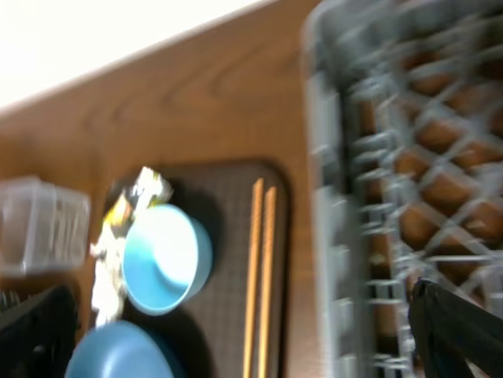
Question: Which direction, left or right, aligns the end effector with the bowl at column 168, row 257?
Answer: left

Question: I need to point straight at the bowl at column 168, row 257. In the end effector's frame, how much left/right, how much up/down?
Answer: 0.090 m to the left, 0.196 m down

